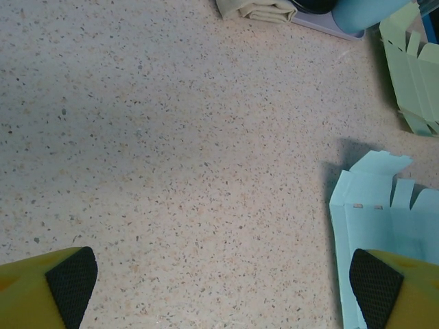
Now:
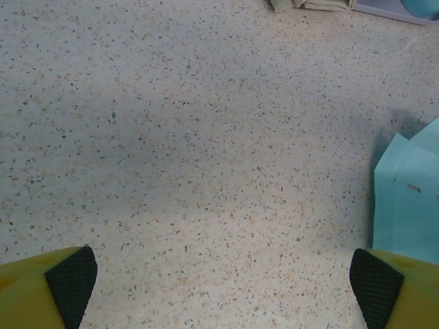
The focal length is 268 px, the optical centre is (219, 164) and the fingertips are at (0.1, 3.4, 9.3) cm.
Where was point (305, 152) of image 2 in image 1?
[248, 149]
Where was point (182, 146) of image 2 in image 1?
[133, 143]
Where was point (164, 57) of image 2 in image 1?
[115, 57]
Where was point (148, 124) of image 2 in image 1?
[100, 121]
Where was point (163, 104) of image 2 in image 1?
[115, 102]
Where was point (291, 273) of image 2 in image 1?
[234, 257]
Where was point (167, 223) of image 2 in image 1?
[118, 215]
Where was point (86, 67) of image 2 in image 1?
[33, 62]
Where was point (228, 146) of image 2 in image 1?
[178, 143]
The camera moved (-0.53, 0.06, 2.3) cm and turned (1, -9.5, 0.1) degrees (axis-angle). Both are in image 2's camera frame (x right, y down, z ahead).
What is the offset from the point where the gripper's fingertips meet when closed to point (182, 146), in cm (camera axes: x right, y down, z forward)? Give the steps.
In image 1: (133, 143)
Lens distortion: small
Corrected for the turn = (133, 143) rotated by (-1, 9.5, -0.1) degrees = (180, 149)
Shift in y = 149 - 146 = 3 px, too small to triangulate
Estimated depth ≈ 23.4 cm
Right of the camera = (x - centre x) * depth / focal length = (182 - 219) * 23.4 / 268 = -3.2 cm
Down from the camera = (y - centre y) * depth / focal length = (146 - 164) * 23.4 / 268 = -1.6 cm
Offset = (right, down, depth) - fingertips = (-3.2, -1.6, 23.4) - (0.1, 3.4, 9.3) = (-3.3, -5.0, 14.1) cm
Between the fingers? no
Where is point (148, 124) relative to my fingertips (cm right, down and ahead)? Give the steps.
In image 1: (100, 121)
Lens distortion: small
Corrected for the turn = (100, 121) rotated by (-1, 9.5, -0.1) degrees = (150, 128)
Shift in y = 128 - 124 = 4 px, too small to triangulate
Estimated depth ≈ 23.0 cm
Right of the camera = (x - centre x) * depth / focal length = (148 - 219) * 23.0 / 268 = -6.1 cm
Down from the camera = (y - centre y) * depth / focal length = (124 - 164) * 23.0 / 268 = -3.4 cm
Offset = (right, down, depth) - fingertips = (-6.1, -3.4, 23.0) - (0.1, 3.4, 9.3) = (-6.2, -6.8, 13.7) cm
Between the fingers? no
